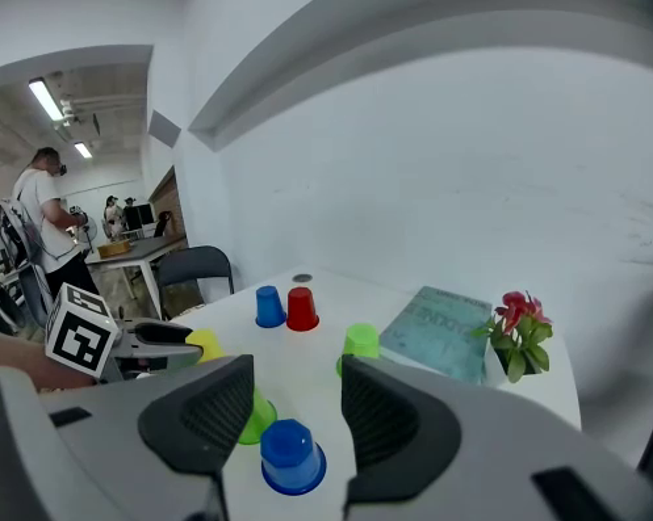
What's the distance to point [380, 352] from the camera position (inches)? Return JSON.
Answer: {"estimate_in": 13}
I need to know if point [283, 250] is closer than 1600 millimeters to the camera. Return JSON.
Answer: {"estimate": true}
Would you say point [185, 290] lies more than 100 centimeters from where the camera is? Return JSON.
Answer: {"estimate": true}
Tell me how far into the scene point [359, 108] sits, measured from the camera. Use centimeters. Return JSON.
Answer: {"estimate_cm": 44}
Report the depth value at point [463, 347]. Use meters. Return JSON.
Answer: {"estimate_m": 0.29}
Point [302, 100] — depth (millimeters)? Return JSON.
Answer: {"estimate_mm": 531}
